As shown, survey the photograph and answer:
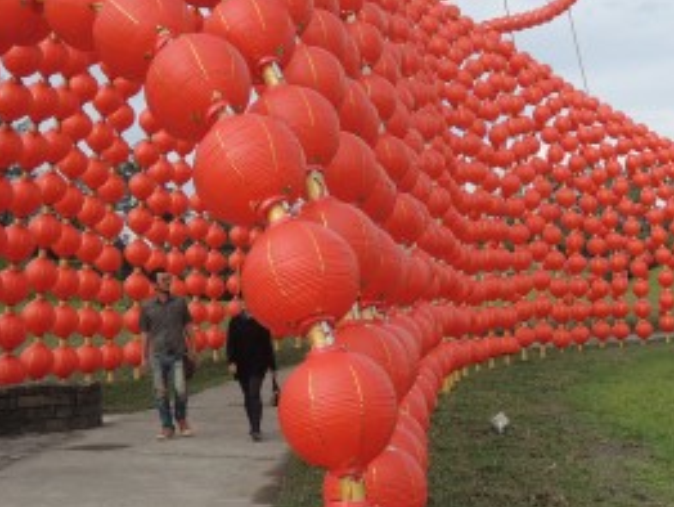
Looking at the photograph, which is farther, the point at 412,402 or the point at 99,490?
the point at 99,490

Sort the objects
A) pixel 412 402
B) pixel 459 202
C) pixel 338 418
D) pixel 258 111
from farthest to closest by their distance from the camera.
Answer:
pixel 459 202
pixel 412 402
pixel 258 111
pixel 338 418

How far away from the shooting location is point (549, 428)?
30.9ft

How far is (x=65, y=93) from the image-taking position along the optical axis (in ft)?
37.7

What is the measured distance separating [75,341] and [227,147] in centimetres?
1128

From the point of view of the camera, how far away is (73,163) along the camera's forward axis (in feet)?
40.6

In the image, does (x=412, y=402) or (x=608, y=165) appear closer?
(x=412, y=402)

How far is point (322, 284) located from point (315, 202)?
1.57 ft

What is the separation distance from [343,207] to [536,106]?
12.0 m

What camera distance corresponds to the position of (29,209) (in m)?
11.9

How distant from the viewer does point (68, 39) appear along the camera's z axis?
17.0 feet

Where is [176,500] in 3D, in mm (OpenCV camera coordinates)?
(-994, 1532, 6782)

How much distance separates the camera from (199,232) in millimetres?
15284

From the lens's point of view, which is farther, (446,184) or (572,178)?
(572,178)

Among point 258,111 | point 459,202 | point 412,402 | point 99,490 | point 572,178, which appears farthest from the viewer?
point 572,178

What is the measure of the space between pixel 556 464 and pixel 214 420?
3.99m

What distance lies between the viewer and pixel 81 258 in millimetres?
13070

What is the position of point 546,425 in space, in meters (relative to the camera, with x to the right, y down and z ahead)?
(1.88, 1.54, 9.60)

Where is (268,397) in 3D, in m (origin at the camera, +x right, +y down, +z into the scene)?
(-0.75, 1.61, 12.13)

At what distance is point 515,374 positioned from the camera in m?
14.5

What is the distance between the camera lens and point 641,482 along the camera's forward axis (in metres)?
7.04

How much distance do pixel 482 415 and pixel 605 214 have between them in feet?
24.8

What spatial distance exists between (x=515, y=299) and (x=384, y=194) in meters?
9.89
